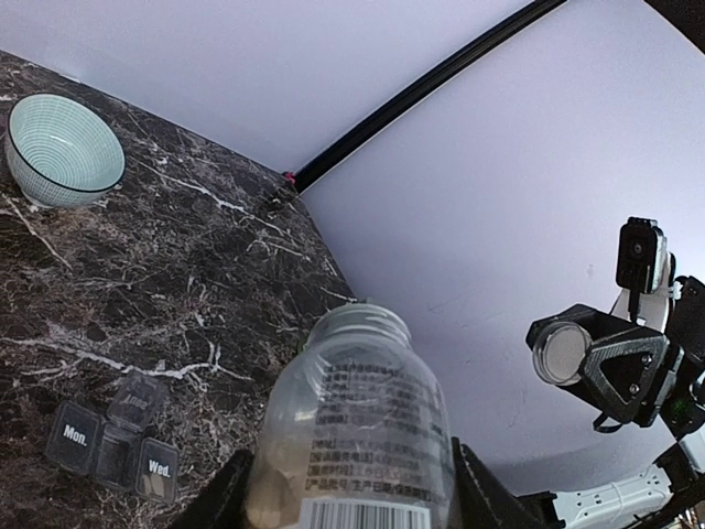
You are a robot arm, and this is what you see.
**Question:** Is the distance from the camera to the spot at pixel x=315, y=411 smaller than the distance from the camera to the spot at pixel x=562, y=60?
**Answer:** Yes.

**Question:** Depth estimate for the spot at pixel x=430, y=71, please. Report lengths in m. Just the number.
**Answer:** 0.724

**Question:** Does the spot at pixel x=548, y=187 appear closer to the camera than the spot at pixel x=74, y=61 in this picture?
**Answer:** No.

**Question:** The spot at pixel x=646, y=347 is how far from the camera (m)? Just the number.
**Answer:** 0.185

**Question:** Between the spot at pixel x=315, y=411 and the spot at pixel x=562, y=60, how far is it (m)? Just the number.
**Answer:** 0.855

**Question:** Tell me how far into the scene the spot at pixel x=566, y=183 sits, measured from the camera. Report lengths in m. Just the number.
**Answer:** 0.611

